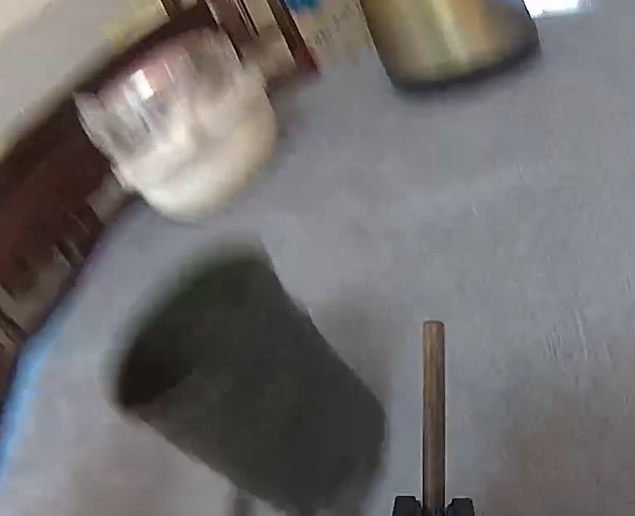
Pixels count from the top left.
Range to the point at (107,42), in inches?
approximately 74.8 in
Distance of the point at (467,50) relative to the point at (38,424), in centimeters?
approximately 47.4 cm
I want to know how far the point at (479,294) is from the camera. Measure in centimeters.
approximately 22.3 cm
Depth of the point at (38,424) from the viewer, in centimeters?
approximately 37.1 cm
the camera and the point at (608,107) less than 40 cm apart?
yes
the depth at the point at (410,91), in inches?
approximately 17.5 in
